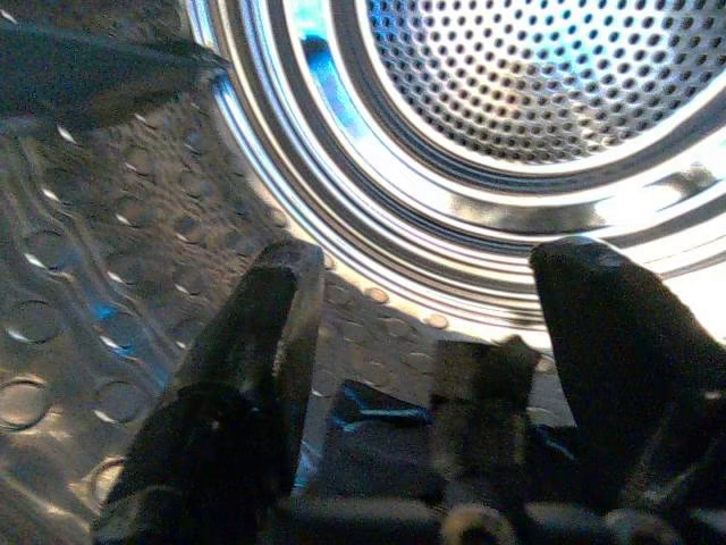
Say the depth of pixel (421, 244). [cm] 47.1cm
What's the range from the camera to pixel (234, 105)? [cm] 43.2cm
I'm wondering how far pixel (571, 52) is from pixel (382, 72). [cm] 17.1cm
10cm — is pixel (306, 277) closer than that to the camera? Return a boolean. true
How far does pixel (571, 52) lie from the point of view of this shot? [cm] 40.4cm
